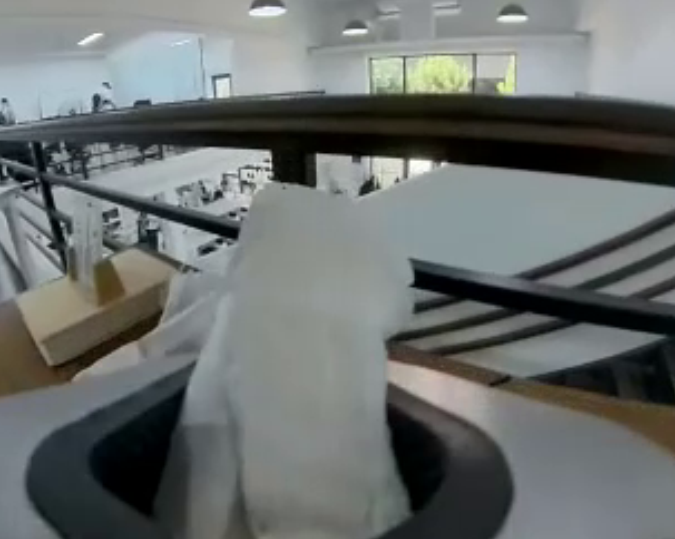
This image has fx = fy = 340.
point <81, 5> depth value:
260.6 centimetres
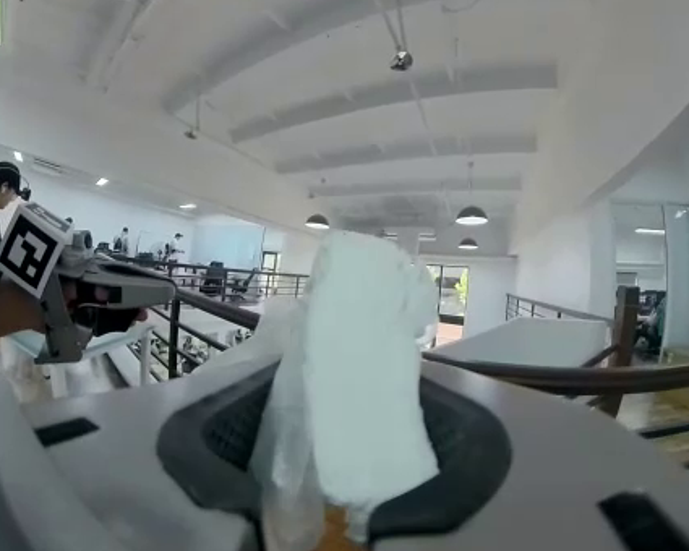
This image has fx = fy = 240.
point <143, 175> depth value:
344.2 centimetres
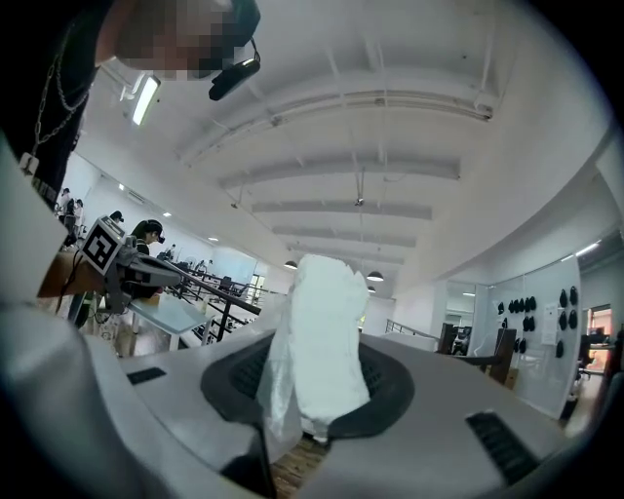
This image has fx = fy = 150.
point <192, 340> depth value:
158.6 centimetres
